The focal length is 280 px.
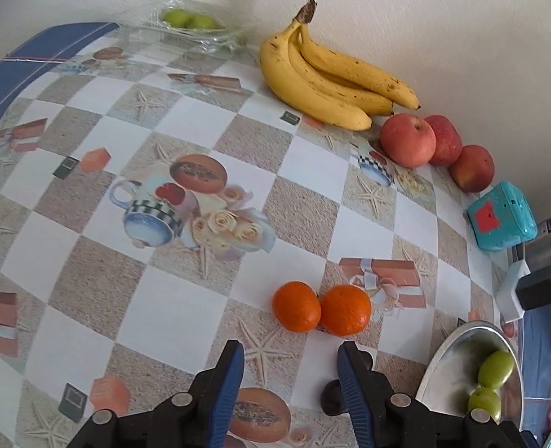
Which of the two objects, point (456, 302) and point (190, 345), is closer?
point (190, 345)

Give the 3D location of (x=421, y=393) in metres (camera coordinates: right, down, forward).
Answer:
(0.113, 0.125, 0.161)

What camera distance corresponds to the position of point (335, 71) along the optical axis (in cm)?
31.4

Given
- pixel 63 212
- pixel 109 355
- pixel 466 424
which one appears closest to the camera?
pixel 466 424

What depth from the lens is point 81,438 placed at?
45 mm

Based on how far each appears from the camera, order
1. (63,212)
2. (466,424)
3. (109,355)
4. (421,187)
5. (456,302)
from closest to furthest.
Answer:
(466,424) < (109,355) < (63,212) < (456,302) < (421,187)

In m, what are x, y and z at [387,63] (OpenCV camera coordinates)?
(0.163, -0.255, 0.349)

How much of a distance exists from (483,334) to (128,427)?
1.044 feet

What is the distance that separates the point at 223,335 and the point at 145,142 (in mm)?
188

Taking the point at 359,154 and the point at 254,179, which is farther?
the point at 359,154

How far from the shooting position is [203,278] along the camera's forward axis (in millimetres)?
193

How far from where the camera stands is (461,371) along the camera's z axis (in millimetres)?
215

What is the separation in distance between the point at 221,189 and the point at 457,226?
301mm

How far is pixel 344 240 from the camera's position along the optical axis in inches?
9.59

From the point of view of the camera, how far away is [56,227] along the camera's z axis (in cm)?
17.6

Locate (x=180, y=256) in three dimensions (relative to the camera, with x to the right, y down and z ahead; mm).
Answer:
(-70, 22, 197)

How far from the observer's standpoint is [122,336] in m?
0.16

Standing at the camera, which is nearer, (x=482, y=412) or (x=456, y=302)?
(x=482, y=412)

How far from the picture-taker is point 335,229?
246mm

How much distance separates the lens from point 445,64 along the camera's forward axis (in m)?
0.31

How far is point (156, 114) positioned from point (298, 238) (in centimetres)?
19.4

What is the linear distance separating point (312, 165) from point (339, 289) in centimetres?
13.4

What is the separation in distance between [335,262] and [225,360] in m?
0.15
